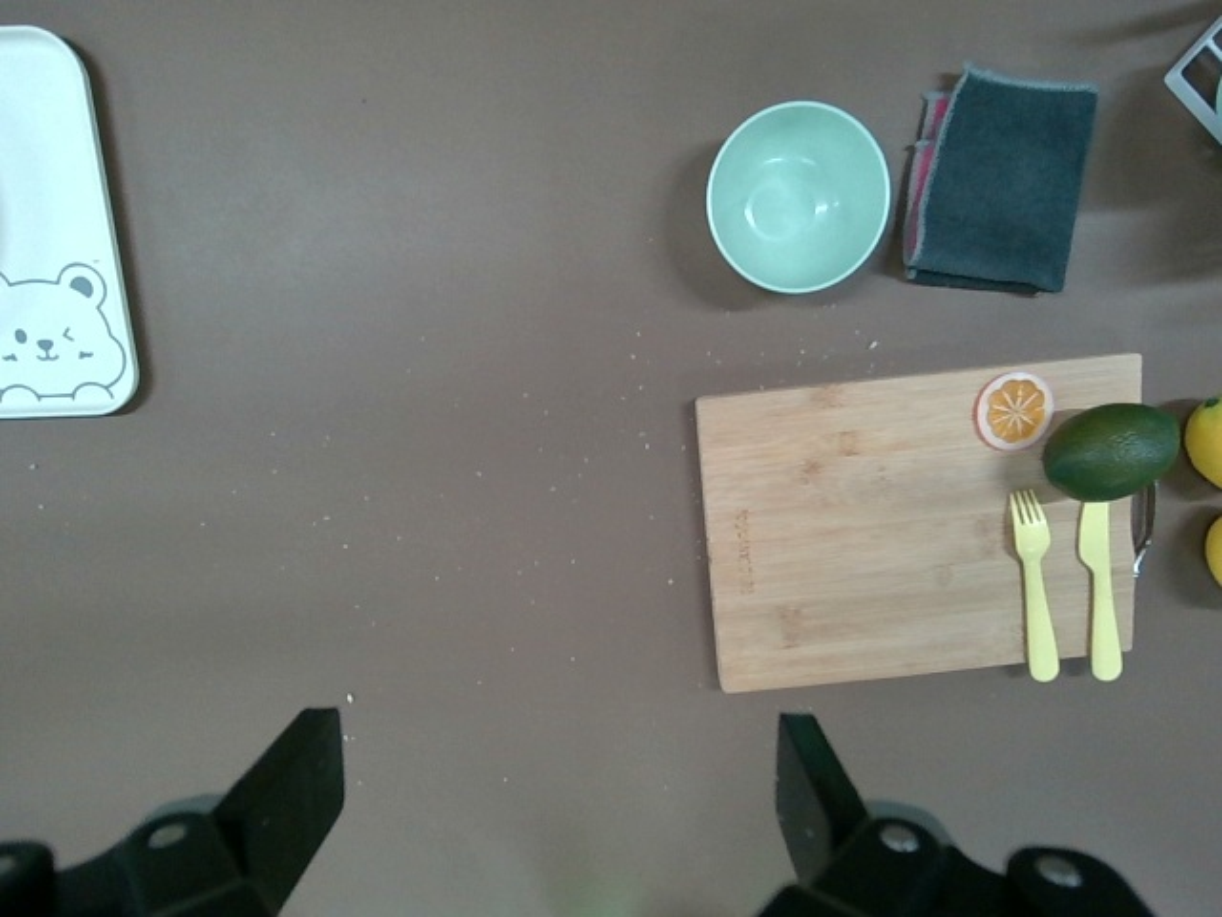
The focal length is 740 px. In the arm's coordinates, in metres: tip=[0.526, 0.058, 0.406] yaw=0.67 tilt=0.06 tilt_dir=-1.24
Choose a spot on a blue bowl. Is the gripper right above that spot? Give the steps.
Blue bowl: pixel (799, 182)
Where the gripper would land: (606, 450)
Error right in the picture ≈ 0.135 m
Error up in the picture ≈ 0.190 m
Picture right, in the arm's axes = (cos(yaw), sin(yaw)) = (cos(0.67), sin(0.67)) = (0.784, 0.621)
Picture up, in the arm's axes = (-sin(yaw), cos(yaw)) = (-0.621, 0.784)
Move = error right · picture right + error up · picture up = 0.135 · (0.784, 0.621) + 0.190 · (-0.621, 0.784) = (-0.012, 0.233) m
Target = tip + move = (0.526, 0.058) + (-0.012, 0.233) = (0.514, 0.291) m
Distance to move = √((-0.012)² + 0.233²) = 0.233 m
Lined up (within 0.02 m)? 0.233 ≥ 0.02, so no
